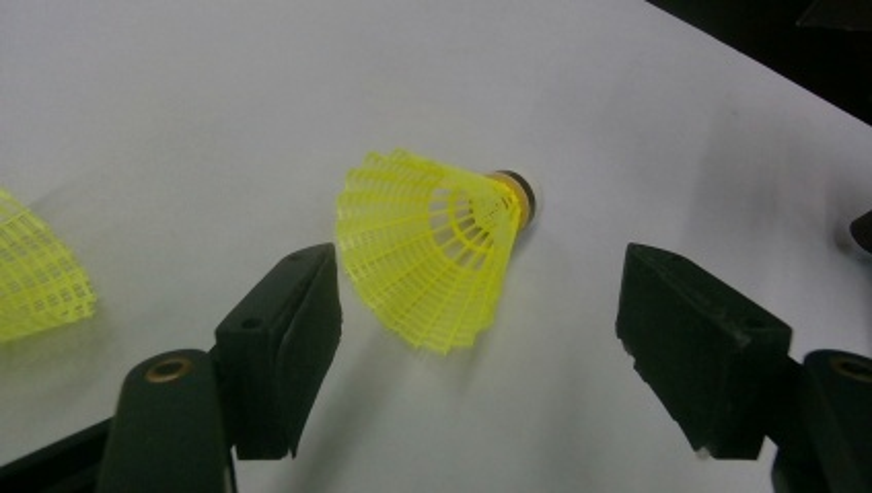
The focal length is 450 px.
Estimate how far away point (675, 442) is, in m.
0.163
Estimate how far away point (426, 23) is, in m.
0.260
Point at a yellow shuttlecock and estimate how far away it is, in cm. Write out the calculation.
Position in the image: (430, 220)
Edge pixels: (388, 327), (451, 166)
Span in pixels = sqrt((451 - 388)^2 + (327 - 166)^2) = 173 px
Actual span ≈ 5.9 cm
Depth = focal length * actual span / span in pixels = 450 * 5.9 / 173 = 15.3 cm
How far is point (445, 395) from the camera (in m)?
0.151
